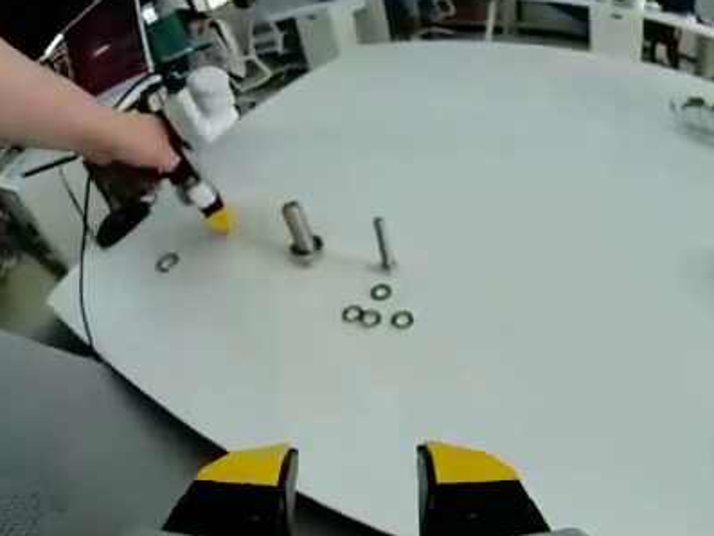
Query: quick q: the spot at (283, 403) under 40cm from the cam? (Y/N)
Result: Y
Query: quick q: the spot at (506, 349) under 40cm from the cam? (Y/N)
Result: Y
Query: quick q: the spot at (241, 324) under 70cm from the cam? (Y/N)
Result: Y
